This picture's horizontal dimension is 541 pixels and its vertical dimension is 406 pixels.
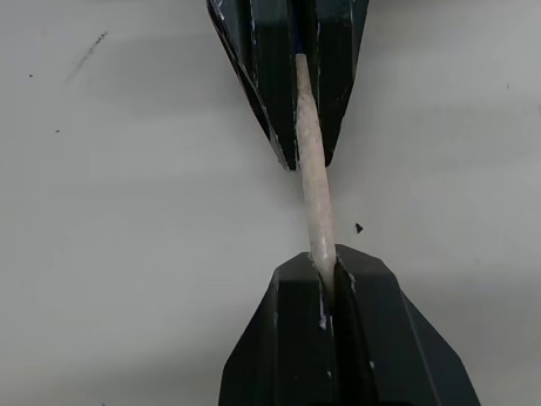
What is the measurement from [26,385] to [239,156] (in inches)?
2.89

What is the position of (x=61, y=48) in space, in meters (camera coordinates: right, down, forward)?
(-0.061, -0.045, 0.136)

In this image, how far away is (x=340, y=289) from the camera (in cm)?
7.9

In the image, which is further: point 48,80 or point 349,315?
point 48,80

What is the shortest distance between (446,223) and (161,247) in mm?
71

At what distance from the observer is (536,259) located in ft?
0.370

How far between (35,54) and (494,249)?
137mm

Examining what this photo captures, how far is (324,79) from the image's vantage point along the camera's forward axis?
0.307 ft

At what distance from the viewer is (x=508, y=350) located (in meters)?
0.103

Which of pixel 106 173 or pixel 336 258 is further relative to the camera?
pixel 106 173

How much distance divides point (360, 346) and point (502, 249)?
6.8 cm

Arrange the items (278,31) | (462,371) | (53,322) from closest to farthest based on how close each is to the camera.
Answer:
(462,371), (278,31), (53,322)

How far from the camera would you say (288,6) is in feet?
0.279

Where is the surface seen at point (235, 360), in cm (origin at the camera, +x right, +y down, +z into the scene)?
(-0.5, 2.4, 6.8)

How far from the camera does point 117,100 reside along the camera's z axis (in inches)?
5.05

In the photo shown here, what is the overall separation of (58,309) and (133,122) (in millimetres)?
52

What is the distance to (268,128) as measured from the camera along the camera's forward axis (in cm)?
10.0

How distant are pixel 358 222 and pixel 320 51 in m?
0.043

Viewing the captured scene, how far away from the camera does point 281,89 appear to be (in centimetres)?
9.0

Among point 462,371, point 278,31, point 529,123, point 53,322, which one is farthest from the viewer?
point 529,123

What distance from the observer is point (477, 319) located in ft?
0.347

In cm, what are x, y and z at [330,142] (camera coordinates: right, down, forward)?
(1.3, -1.3, 10.3)

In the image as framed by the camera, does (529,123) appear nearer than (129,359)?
No
